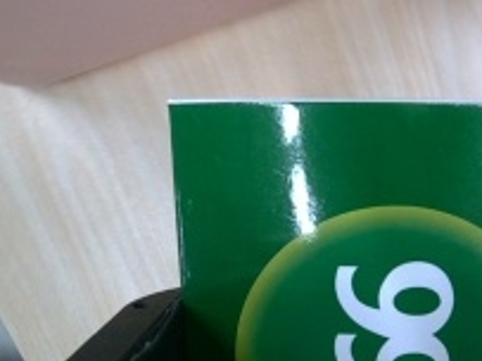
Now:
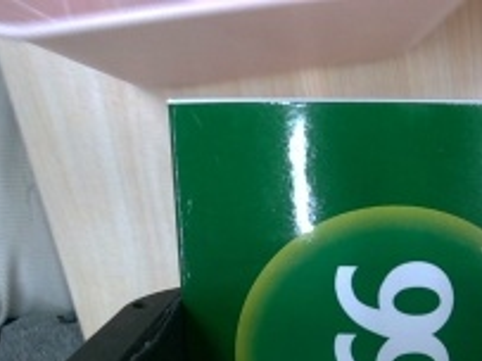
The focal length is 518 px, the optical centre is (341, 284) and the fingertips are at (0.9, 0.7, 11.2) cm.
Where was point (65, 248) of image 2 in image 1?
out of view
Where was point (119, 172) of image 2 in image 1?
[30, 190]
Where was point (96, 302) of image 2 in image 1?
[38, 339]
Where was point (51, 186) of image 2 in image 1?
out of view
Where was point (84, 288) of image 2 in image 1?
[21, 326]
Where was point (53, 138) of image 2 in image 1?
out of view
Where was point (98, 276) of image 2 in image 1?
[34, 310]
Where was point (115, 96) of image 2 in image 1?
[4, 104]
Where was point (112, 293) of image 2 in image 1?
[53, 325]
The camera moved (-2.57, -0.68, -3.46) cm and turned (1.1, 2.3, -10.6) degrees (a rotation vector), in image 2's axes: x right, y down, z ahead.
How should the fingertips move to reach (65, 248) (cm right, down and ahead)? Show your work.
Same point in image 1: out of view, so can't triangulate
Depth by eye ≈ 25.9 cm
Right of the camera = (x − centre x) × depth / focal length = (65 − 341) × 25.9 / 518 = -13.8 cm
Down from the camera = (y − centre y) × depth / focal length = (248 − 284) × 25.9 / 518 = -1.8 cm
From the fingertips = (right, down, depth) − fingertips = (-13.8, -1.8, 25.9) − (0.9, 0.7, 11.2) = (-14.7, -2.5, 14.7) cm
If I closed now, would that point be between the fingertips? no
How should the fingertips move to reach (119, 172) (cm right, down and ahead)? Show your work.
Same point in image 1: (30, 190)
Lens distortion: small
Corrected for the turn = (30, 190) rotated by (-1.1, -2.3, 10.6) degrees = (25, 139)
Disparity in x = 25 − 119 = -94 px
Pixels from centre = 25 − 341 = -316 px
Depth = (focal length × move right − pixels from centre × move ahead) / disparity = (518 × (-2.57) − (-316) × (-3.46)) / (-94) = (-1331.26 − 1093.36) / (-94) = -2424.62 / (-94) = 25.8 cm
Right of the camera = (x − centre x) × depth / focal length = (119 − 341) × 25.8 / 518 = -11.1 cm
Down from the camera = (y − centre y) × depth / focal length = (172 − 284) × 25.8 / 518 = -5.6 cm
From the fingertips = (right, down, depth) − fingertips = (-11.1, -5.6, 25.8) − (0.9, 0.7, 11.2) = (-12.0, -6.3, 14.6) cm
If I closed now, would that point be between the fingertips? no
